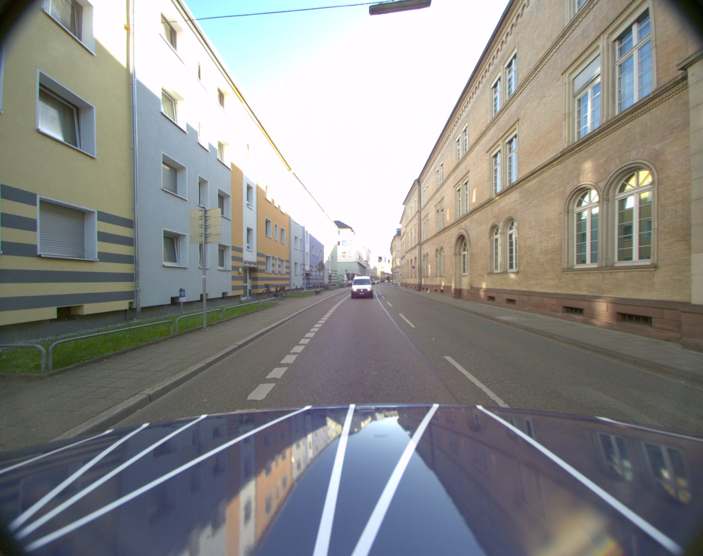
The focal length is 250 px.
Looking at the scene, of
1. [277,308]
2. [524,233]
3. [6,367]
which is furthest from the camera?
[277,308]

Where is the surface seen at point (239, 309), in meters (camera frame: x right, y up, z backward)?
(-5.30, -1.36, -11.56)

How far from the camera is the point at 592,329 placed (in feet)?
24.6

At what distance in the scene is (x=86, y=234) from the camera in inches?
259

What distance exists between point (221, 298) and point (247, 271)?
4.01 m

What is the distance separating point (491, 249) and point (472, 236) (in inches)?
101

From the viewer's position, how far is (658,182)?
19.4 ft

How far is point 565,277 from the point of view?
872 cm

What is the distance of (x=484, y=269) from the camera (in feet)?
47.9

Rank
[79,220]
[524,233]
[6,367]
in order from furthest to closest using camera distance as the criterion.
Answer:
[524,233] → [79,220] → [6,367]

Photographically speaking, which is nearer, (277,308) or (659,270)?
(659,270)

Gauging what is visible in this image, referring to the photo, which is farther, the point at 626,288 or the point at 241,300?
the point at 241,300

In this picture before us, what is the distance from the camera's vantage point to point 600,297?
7399 millimetres

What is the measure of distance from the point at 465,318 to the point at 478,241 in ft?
22.3

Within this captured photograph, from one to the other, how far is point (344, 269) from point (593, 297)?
59.7 meters

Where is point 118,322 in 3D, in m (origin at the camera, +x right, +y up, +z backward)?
(-7.10, -1.27, -7.47)

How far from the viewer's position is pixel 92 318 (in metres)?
6.61

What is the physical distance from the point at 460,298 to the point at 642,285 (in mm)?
12662

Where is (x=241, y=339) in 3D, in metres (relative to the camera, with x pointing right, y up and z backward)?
(-3.01, -1.59, -6.70)

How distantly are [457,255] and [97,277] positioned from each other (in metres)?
19.7

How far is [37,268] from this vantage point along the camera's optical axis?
5448 millimetres

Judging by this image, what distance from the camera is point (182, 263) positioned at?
1009cm
